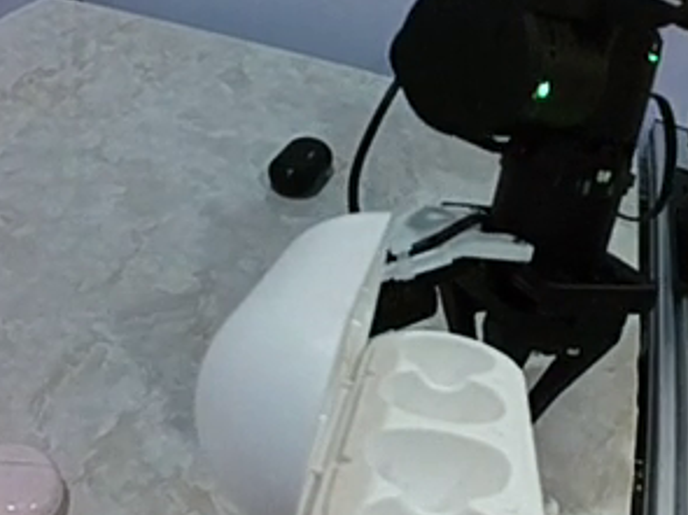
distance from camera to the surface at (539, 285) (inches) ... 12.6
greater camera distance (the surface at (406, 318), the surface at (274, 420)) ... surface at (406, 318)
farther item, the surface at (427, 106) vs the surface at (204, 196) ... surface at (204, 196)
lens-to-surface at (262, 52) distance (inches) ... 32.2
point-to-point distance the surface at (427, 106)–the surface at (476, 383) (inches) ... 7.7
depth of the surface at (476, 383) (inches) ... 3.8
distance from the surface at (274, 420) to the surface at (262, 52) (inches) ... 30.5
